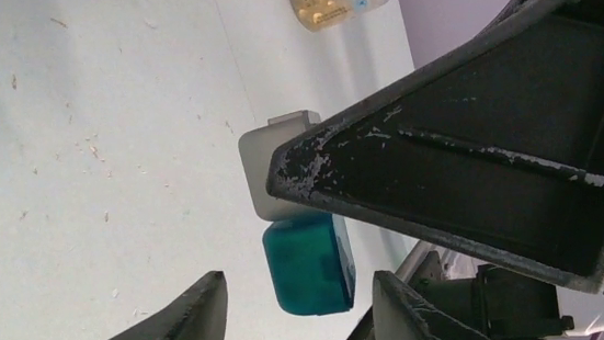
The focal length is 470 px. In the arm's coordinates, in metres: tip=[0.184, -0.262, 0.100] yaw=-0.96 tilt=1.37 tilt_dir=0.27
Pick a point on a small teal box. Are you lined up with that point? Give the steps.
Small teal box: pixel (306, 241)
Where the gripper would land, going straight down: (299, 283)
Error right in the picture ≈ -0.016 m
Error up in the picture ≈ 0.009 m
Picture right, in the arm's axes = (cos(yaw), sin(yaw)) = (cos(-0.96), sin(-0.96)) = (0.574, -0.819)
Picture up, in the arm's axes = (-sin(yaw), cos(yaw)) = (0.819, 0.574)
Move = error right * picture right + error up * picture up = -0.016 * (0.574, -0.819) + 0.009 * (0.819, 0.574) = (-0.002, 0.018) m
New position = tip + move = (0.184, -0.262) + (-0.002, 0.018) = (0.182, -0.244) m
Distance to move = sqrt((-0.002)^2 + 0.018^2) = 0.018 m
Lined up (within 0.02 m)? 0.018 < 0.02, so yes
